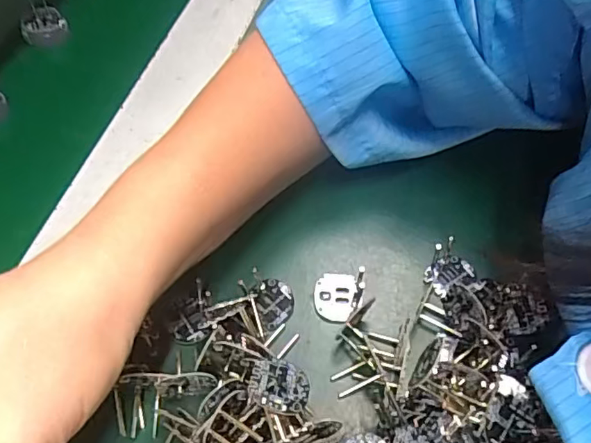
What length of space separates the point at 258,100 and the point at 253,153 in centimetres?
2.5

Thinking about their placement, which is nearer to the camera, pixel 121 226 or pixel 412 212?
pixel 121 226

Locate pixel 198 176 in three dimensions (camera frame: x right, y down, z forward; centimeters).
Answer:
(-3.7, -1.7, 20.7)

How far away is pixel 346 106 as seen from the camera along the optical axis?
0.809 feet

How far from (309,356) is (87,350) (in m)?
0.109

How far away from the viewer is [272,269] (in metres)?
0.265

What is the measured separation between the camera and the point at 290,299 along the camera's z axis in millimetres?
254

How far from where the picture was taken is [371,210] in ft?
0.940

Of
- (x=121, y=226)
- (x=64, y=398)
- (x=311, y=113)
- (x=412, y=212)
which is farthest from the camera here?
(x=412, y=212)

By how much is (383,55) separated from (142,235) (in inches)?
5.22

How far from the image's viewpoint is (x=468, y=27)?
0.737 feet

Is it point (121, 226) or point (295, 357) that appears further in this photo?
point (295, 357)

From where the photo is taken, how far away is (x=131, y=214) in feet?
0.621

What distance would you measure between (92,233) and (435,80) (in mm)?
161

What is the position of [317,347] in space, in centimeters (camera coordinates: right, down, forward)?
(1.0, 5.7, 24.6)

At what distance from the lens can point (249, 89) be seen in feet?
0.769

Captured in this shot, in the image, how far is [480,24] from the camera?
22.3cm

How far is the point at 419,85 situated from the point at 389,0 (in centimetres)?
4.0

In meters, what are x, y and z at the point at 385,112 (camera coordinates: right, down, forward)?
(0.046, -0.056, 0.278)

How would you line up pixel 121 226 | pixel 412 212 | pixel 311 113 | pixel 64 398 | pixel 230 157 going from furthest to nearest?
pixel 412 212 → pixel 311 113 → pixel 230 157 → pixel 121 226 → pixel 64 398

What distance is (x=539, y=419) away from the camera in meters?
0.220

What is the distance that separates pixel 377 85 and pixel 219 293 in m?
0.123

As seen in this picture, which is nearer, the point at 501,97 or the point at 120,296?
the point at 120,296
